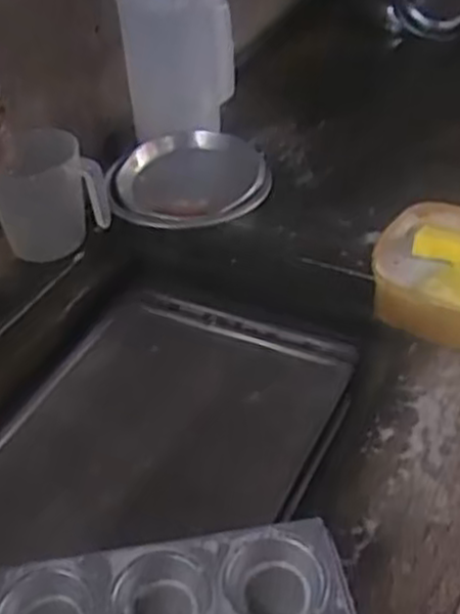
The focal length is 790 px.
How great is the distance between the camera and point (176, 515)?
2.672 feet

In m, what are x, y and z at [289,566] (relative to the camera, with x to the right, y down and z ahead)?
(0.041, 0.180, 0.568)

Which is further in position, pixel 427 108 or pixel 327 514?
pixel 427 108

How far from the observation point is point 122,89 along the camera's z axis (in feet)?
3.964

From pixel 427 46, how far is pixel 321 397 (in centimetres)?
91.3

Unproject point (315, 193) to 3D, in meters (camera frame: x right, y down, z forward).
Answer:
(0.121, -0.161, 1.118)

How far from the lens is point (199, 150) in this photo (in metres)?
1.155

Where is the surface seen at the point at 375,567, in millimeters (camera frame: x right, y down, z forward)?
(116, 208, 656)

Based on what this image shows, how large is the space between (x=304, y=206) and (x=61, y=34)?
0.423 meters

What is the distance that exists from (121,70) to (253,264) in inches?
15.54

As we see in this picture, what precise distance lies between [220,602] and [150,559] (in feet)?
0.190

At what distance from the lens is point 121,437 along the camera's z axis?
930 mm

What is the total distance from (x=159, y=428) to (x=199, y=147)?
438 mm

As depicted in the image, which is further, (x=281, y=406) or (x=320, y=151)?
(x=320, y=151)

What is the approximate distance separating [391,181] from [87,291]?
495mm

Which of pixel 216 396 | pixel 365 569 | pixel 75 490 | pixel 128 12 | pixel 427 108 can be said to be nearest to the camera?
pixel 365 569

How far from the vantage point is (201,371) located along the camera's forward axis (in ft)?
3.230

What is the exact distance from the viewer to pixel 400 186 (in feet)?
3.972

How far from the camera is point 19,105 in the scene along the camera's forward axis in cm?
106.5

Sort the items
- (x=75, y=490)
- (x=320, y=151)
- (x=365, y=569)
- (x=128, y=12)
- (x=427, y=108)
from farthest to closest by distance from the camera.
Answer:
(x=427, y=108)
(x=320, y=151)
(x=128, y=12)
(x=75, y=490)
(x=365, y=569)

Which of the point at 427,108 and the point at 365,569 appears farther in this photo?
the point at 427,108

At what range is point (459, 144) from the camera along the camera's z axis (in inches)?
47.15

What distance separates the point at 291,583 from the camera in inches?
22.27
